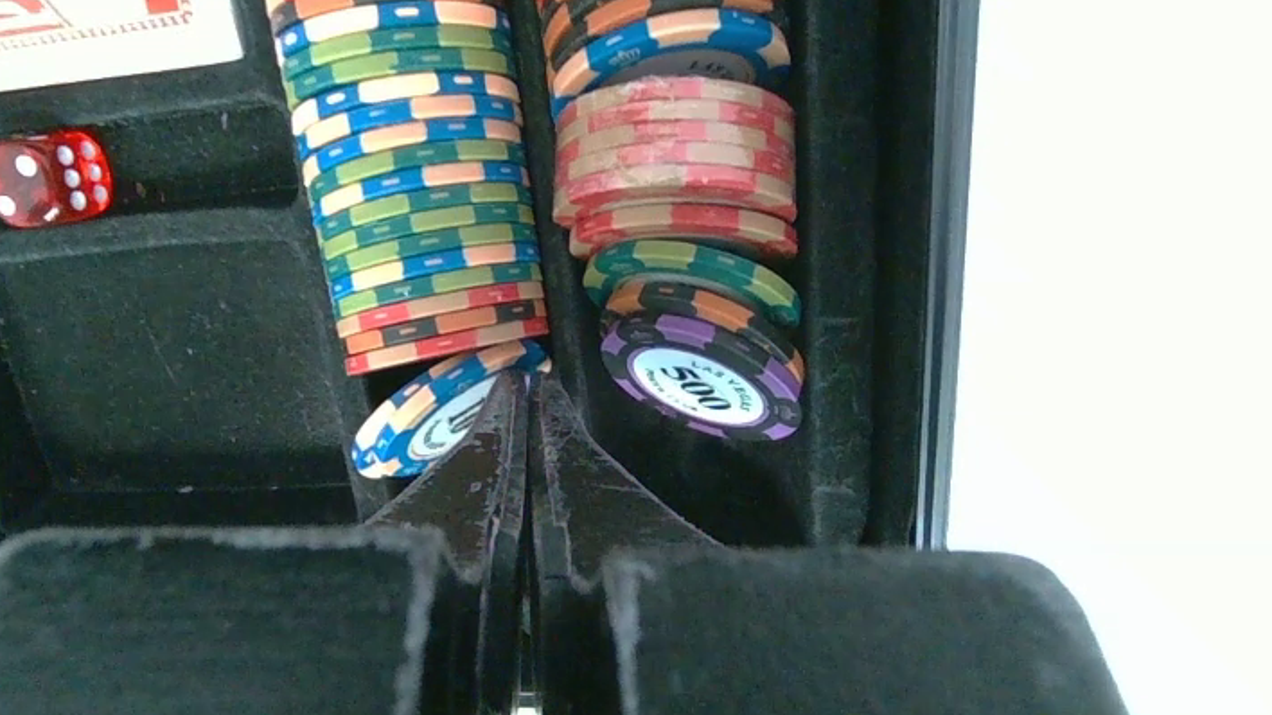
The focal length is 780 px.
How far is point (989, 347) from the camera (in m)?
0.163
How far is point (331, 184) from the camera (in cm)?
12.5
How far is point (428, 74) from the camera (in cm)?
11.8
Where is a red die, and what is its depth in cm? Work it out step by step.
Position in the image: (45, 175)
Opposite edges: (38, 135), (53, 224)
Apparent size = √((53 - 38)² + (224 - 135)²) = 90 px
True size ≈ 1.8 cm
Depth = focal length · true size / apparent size = 780 · 1.8 / 90 = 15.6 cm
